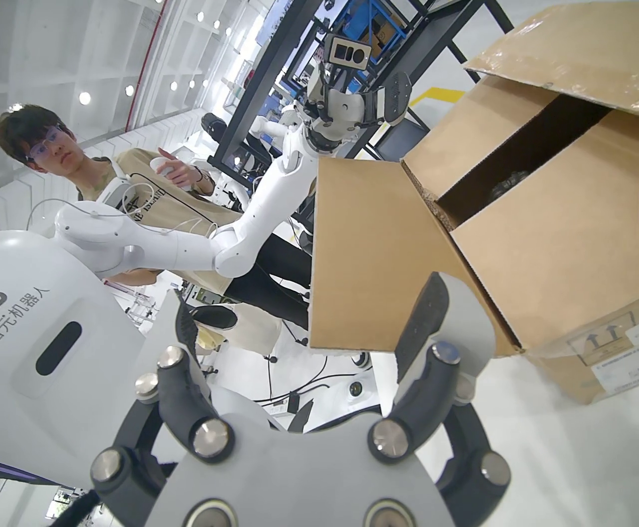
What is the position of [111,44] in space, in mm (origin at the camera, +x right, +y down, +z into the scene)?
(-2860, -3109, 3007)

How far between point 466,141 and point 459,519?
1.016ft

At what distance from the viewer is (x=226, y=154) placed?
753 mm

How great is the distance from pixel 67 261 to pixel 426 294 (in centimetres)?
43.0

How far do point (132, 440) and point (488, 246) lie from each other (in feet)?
0.71

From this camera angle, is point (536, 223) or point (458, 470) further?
point (536, 223)

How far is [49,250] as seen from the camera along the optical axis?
30.1cm

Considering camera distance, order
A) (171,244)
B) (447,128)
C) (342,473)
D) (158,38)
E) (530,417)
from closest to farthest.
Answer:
1. (342,473)
2. (530,417)
3. (447,128)
4. (171,244)
5. (158,38)

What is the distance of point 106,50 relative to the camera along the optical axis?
300.2 cm

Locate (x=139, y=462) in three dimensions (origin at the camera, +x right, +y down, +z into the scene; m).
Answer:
(-0.047, 0.054, 0.062)

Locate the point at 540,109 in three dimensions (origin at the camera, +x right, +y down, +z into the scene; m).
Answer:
(0.202, -0.138, 0.193)

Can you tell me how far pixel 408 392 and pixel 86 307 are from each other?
1.278 feet

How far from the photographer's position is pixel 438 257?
0.610ft

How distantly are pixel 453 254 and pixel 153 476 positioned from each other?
21.2 cm

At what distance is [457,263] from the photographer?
0.18 metres

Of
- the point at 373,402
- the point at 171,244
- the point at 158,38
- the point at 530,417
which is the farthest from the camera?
the point at 158,38

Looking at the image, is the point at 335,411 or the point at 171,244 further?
the point at 335,411

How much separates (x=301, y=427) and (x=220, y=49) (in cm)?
605.0

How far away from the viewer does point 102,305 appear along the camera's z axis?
316 millimetres

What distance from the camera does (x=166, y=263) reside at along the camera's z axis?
50.9 centimetres

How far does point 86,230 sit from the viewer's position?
381 mm

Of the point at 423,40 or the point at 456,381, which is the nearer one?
the point at 456,381

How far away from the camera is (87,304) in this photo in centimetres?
29.7
